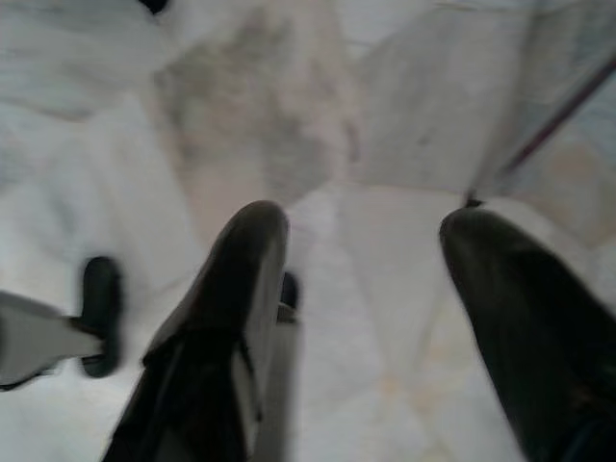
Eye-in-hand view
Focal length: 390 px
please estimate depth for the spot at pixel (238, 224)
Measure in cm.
approximately 8.5 centimeters
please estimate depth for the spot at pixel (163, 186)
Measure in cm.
approximately 64.5 centimeters
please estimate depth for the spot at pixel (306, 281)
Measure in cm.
approximately 65.5 centimeters
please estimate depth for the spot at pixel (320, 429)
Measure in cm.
approximately 66.1 centimeters
